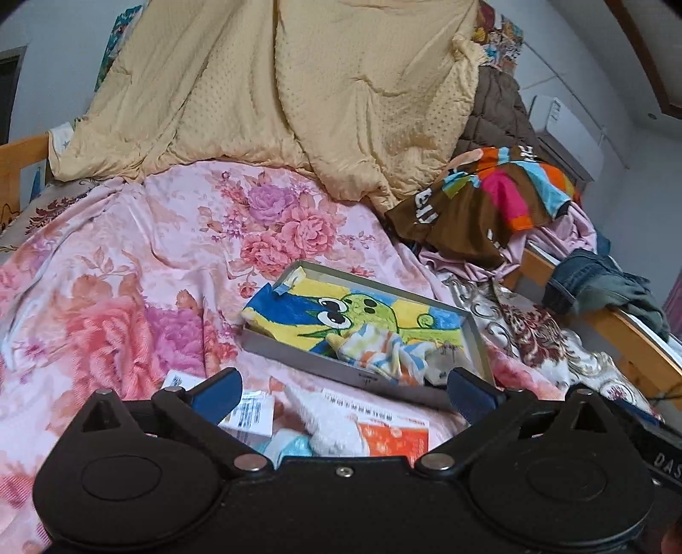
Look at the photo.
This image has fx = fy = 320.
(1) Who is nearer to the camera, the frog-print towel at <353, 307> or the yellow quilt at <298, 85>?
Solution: The frog-print towel.
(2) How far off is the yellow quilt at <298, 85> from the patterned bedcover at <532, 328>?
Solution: 0.880 meters.
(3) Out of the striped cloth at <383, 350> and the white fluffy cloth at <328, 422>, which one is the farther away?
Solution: The striped cloth.
